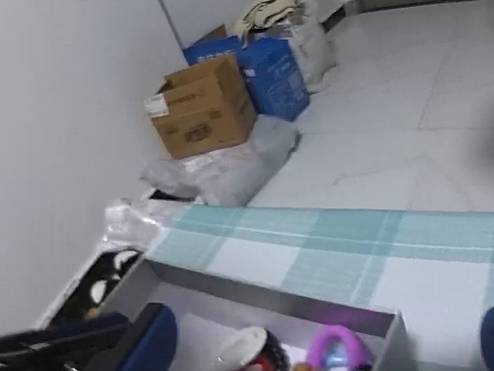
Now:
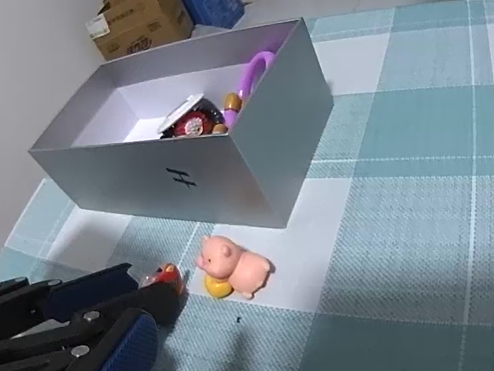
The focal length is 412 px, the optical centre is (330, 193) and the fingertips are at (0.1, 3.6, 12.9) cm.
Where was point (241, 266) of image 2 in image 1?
out of view
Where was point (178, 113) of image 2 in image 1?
[239, 355]
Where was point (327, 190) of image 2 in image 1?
out of view
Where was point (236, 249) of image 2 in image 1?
out of view
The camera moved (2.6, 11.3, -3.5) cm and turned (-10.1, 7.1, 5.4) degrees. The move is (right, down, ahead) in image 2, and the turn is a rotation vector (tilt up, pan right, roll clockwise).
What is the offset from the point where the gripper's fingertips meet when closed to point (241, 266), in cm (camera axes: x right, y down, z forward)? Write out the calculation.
Same point in image 1: out of view, so can't triangulate
Depth: about 17.6 cm
Right of the camera = (x - centre x) * depth / focal length = (241 - 330) * 17.6 / 412 = -3.8 cm
Down from the camera = (y - centre y) * depth / focal length = (266 - 193) * 17.6 / 412 = 3.1 cm
Offset = (right, down, depth) - fingertips = (-3.8, 3.1, 17.6) - (0.1, 3.6, 12.9) = (-3.9, -0.5, 4.7) cm
If I closed now, would that point be between the fingertips? no
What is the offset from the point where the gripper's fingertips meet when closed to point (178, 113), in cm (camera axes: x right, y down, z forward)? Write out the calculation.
Same point in image 1: (239, 355)
Lens distortion: too large to triangulate
Depth: about 25.2 cm
Right of the camera: about -9.9 cm
Down from the camera: about -5.2 cm
Offset = (right, down, depth) - fingertips = (-9.9, -5.2, 25.2) - (0.1, 3.6, 12.9) = (-10.0, -8.8, 12.3) cm
If I closed now, would that point be between the fingertips? no
